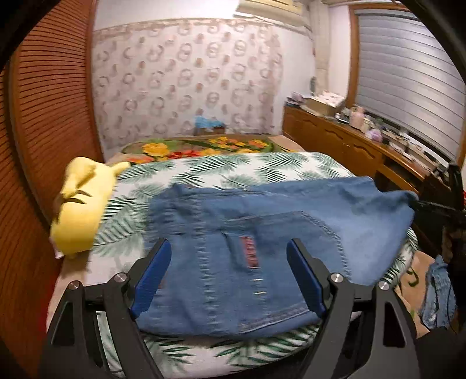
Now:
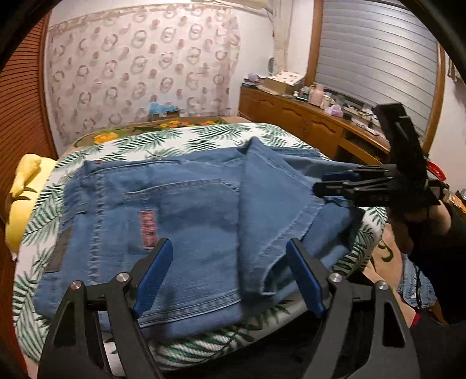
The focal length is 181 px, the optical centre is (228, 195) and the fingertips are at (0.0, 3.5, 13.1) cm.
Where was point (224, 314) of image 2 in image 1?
[308, 316]
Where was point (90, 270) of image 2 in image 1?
[204, 287]
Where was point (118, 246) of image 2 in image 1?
[225, 266]
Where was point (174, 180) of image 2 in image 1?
[266, 211]
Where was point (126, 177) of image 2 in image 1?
[222, 205]
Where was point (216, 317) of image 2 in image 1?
[305, 318]
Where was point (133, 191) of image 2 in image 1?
[231, 219]
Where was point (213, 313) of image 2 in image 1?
[301, 315]
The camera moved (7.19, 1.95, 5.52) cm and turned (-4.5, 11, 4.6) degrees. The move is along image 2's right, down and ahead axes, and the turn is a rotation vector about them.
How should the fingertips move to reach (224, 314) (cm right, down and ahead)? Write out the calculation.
In image 1: (308, 316)
Lens distortion: too large to triangulate
Depth by eye ≈ 12.3 cm
Right of the camera ≈ -0.3 cm
Down from the camera ≈ 9.6 cm
Offset = (right, down, depth) − fingertips = (-0.3, 9.6, 12.3) − (0.0, 3.5, 13.1) = (-0.3, 6.1, -0.8) cm
Would the fingertips close on that exact spot? no
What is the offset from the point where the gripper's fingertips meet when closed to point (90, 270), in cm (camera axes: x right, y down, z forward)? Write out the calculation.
In image 1: (204, 287)
Lens distortion: too large to triangulate
Depth by eye ≈ 11.8 cm
Right of the camera ≈ -12.7 cm
Down from the camera ≈ 6.9 cm
Offset = (right, down, depth) − fingertips = (-12.7, 6.9, 11.8) − (0.0, 3.5, 13.1) = (-12.7, 3.4, -1.3) cm
Would the fingertips close on that exact spot? no
